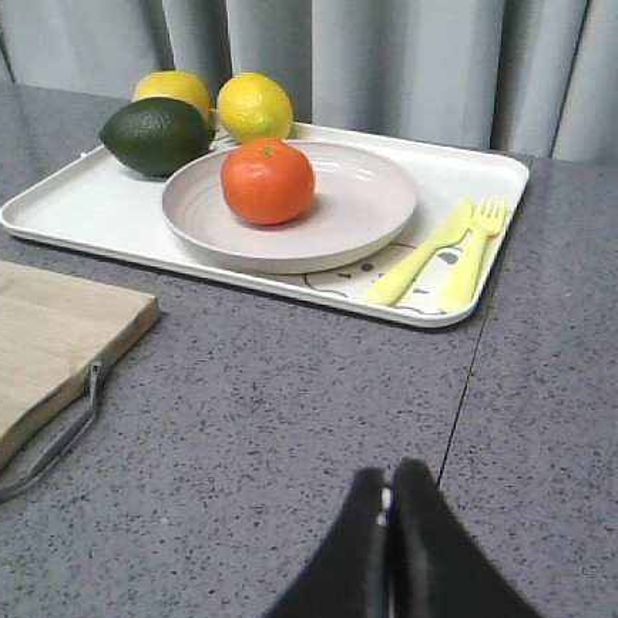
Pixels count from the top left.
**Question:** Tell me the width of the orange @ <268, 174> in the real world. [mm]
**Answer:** Approx. 70 millimeters

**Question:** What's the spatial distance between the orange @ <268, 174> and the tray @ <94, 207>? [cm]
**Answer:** Approx. 16.1 centimeters

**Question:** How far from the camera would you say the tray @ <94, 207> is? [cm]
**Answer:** Approx. 57.4 centimeters

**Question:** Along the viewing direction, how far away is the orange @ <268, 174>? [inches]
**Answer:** Approx. 20.4 inches

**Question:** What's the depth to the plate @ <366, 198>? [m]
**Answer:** Approx. 0.590 meters

